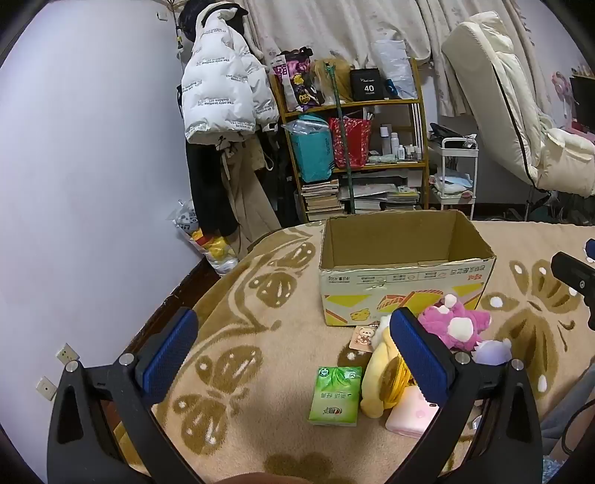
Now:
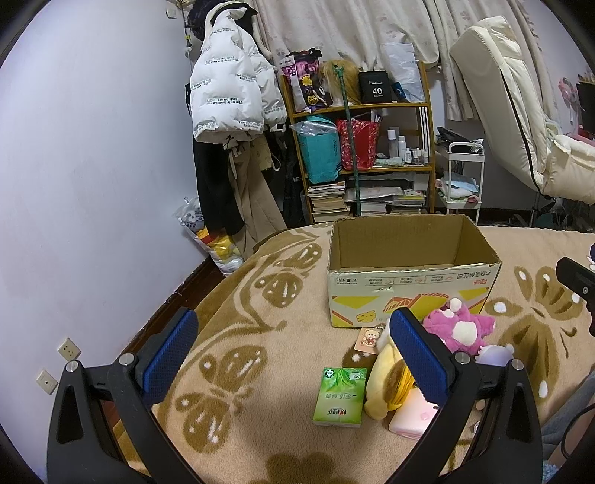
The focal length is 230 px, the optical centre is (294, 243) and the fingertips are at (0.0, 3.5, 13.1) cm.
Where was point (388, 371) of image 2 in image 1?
[383, 369]
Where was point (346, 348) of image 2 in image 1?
[341, 346]
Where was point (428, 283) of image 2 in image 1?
[421, 279]
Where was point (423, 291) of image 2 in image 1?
[417, 288]
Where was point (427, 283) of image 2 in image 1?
[420, 280]
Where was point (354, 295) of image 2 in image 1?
[346, 293]
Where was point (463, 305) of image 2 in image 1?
[457, 301]
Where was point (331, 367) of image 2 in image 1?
[326, 366]
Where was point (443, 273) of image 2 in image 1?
[436, 270]
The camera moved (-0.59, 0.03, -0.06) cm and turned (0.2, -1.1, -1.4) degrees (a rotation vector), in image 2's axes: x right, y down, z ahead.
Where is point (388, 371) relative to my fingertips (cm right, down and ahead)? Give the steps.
Same point in image 1: (383, 369)
Lens distortion: too large to triangulate
Depth ≈ 19.7 cm
Right of the camera ≈ 9.8 cm
Down from the camera ≈ 13.3 cm
Offset = (right, down, depth) - fingertips = (9.8, 13.3, 19.7) - (0.0, 3.5, 13.1) = (9.8, 9.8, 6.6) cm
If I closed now, would that point be between the fingertips? no
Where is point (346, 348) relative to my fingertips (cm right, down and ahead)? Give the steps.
Same point in image 1: (341, 346)
Lens distortion: small
Without the rotation = (341, 346) rotated by (-0.2, 1.1, 1.4) degrees = (343, 349)
Shift in x = 343 - 346 = -3 px, too small to triangulate
Depth ≈ 29.4 cm
Right of the camera ≈ 7.3 cm
Down from the camera ≈ 14.8 cm
Offset = (right, down, depth) - fingertips = (7.3, 14.8, 29.4) - (0.0, 3.5, 13.1) = (7.3, 11.3, 16.3) cm
If I closed now, would that point be between the fingertips? no
